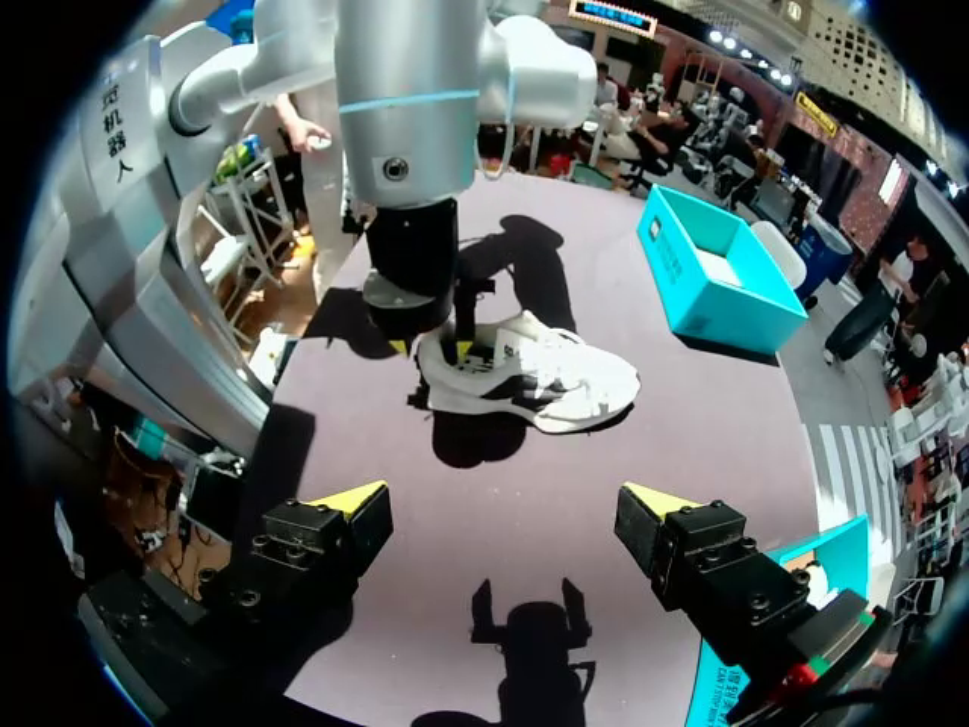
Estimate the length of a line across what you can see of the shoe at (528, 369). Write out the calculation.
Physical size ≈ 12.2 cm
Edge pixels: (519, 416), (538, 319)
Size in pixels = √((538 - 519)² + (416 - 319)²) = 99 px
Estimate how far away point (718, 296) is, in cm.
43.8
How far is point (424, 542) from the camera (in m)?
0.320
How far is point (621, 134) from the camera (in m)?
2.093
